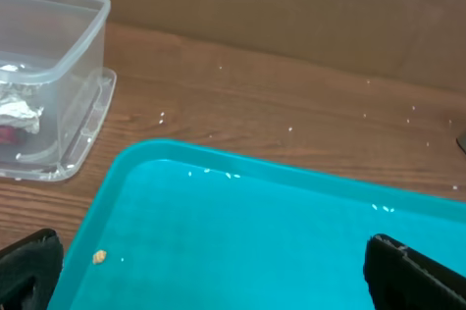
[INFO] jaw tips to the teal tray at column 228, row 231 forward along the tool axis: 0.136 m
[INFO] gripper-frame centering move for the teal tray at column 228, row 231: right 0.011 m / down 0.120 m
